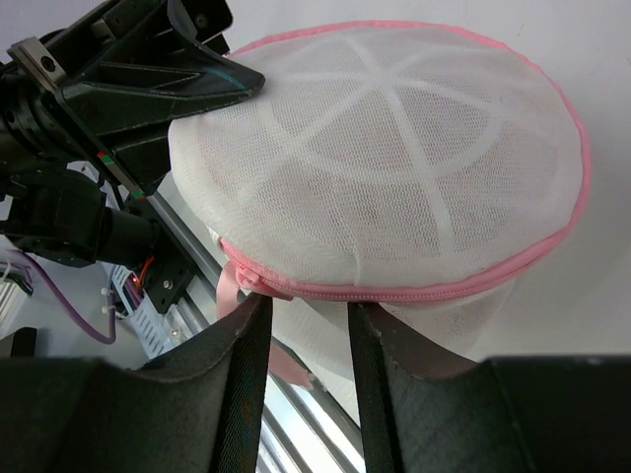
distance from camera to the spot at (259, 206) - 5 inches
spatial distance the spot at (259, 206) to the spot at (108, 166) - 4 inches
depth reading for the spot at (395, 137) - 5 inches
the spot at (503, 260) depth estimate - 5 inches
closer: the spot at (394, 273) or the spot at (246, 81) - the spot at (394, 273)
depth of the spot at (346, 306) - 5 inches
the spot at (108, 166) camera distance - 7 inches
